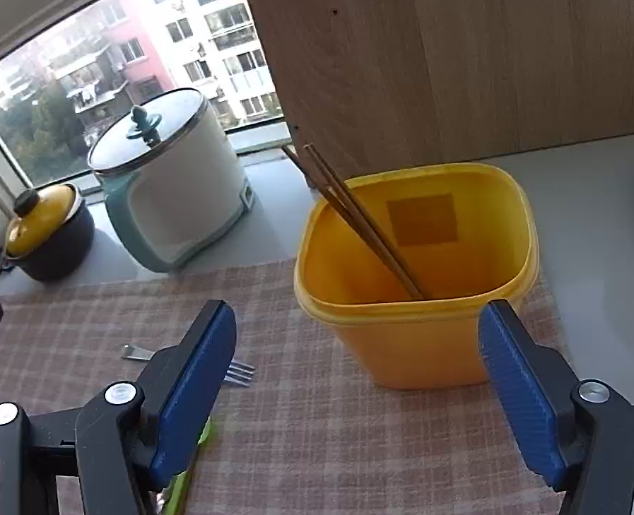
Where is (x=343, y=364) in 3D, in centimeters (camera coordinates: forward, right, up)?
(37.1, 2.2, -9.3)

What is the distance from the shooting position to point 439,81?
16.87 inches

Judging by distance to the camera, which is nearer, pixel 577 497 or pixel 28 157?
pixel 577 497

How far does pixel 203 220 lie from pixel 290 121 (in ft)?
0.51

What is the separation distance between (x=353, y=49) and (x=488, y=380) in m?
0.35

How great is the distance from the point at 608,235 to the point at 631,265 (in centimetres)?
4.2

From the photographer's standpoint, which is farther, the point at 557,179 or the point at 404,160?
the point at 404,160

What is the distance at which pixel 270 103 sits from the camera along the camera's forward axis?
2.034 ft

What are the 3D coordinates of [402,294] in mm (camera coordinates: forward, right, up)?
(365, 72, -32)

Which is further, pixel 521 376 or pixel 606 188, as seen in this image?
pixel 606 188

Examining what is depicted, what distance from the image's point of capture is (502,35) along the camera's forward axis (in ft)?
1.25

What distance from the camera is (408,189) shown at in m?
0.30

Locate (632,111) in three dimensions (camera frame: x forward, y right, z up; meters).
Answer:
(0.403, 0.382, 0.165)

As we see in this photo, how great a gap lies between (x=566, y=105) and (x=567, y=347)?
0.941 ft

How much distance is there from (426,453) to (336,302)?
135 mm

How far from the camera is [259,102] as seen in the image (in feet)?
2.04

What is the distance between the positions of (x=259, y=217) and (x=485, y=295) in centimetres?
37.1

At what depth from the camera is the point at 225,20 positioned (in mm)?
525

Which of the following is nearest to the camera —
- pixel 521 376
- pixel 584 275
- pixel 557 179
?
pixel 521 376

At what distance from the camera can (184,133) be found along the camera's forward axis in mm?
440

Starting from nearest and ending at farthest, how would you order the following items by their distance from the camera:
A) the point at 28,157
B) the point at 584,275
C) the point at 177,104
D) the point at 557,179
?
the point at 584,275
the point at 557,179
the point at 177,104
the point at 28,157

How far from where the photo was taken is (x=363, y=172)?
1.703 ft

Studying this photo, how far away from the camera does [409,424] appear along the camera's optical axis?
0.32m
